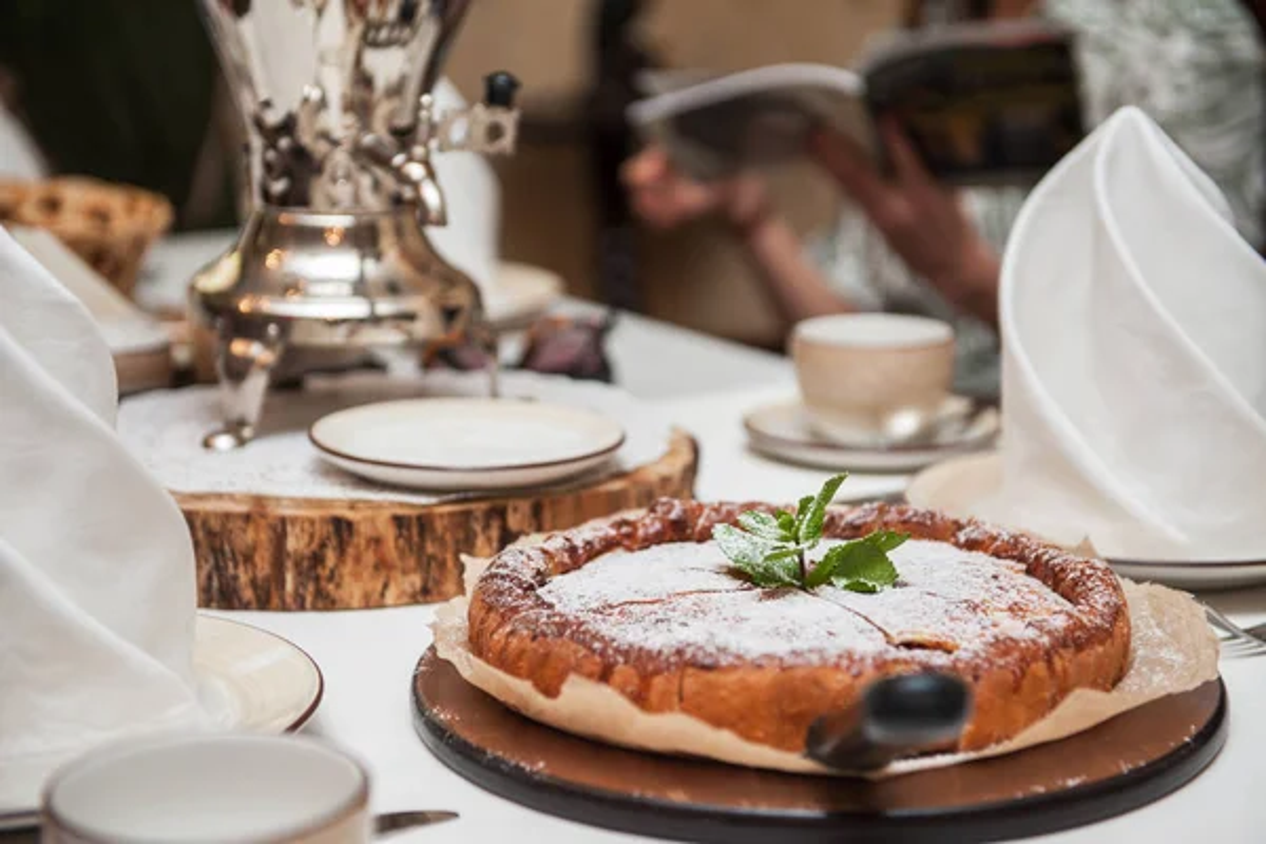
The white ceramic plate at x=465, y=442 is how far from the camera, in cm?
Looks like 140.0 centimeters.

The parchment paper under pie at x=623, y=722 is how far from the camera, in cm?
Looks like 104.5 centimeters.

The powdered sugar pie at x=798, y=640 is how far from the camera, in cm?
Looks like 105.7 centimeters.

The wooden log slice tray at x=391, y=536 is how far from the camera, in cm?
Looks like 129.4 centimeters.

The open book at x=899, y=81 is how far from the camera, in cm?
Looks like 196.9 centimeters.

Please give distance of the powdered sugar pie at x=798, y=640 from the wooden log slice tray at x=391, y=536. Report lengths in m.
Roughly 0.301 meters in a straight line.

